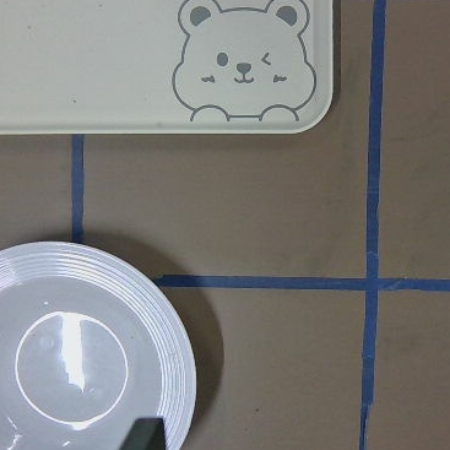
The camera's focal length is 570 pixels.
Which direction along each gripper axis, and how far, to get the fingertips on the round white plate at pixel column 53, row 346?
Shift 8.4 in to the left, 3.2 in down and 12.0 in forward.
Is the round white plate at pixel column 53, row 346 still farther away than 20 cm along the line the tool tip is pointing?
Yep
